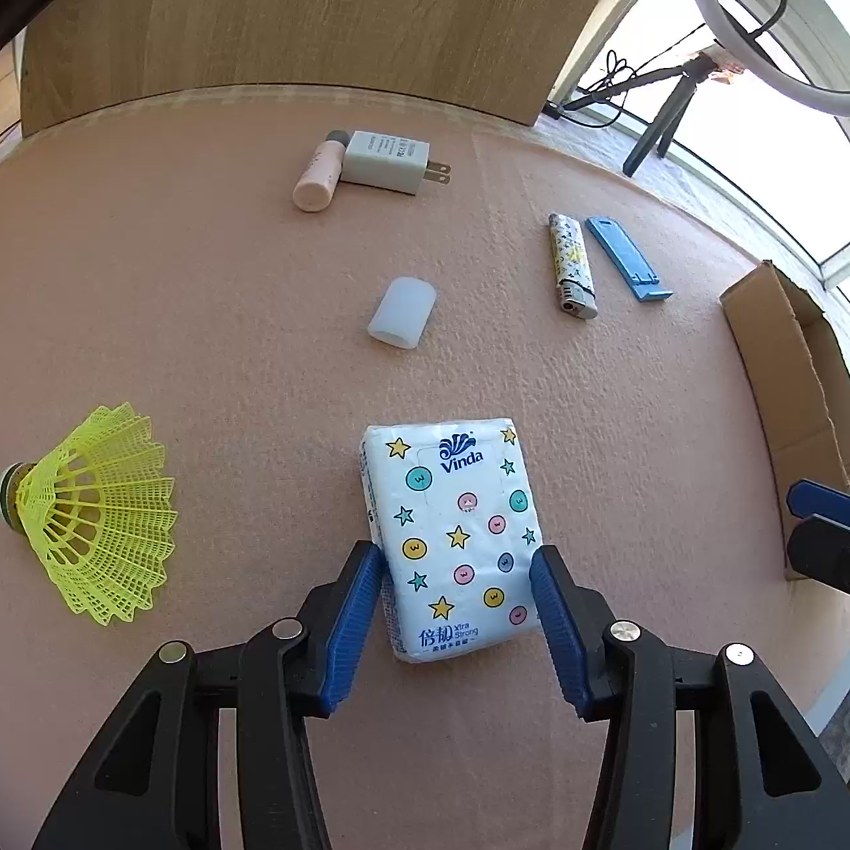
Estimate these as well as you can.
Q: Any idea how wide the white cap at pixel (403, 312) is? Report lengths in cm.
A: ~2.1 cm
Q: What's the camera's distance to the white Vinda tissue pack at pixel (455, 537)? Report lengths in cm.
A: ~11.8 cm
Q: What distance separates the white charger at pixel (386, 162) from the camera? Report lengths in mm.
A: ~177 mm
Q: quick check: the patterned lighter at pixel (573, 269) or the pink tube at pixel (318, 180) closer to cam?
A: the pink tube
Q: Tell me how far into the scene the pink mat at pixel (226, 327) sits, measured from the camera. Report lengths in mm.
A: ~142 mm
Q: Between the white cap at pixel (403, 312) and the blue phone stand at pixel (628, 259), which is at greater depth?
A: the blue phone stand
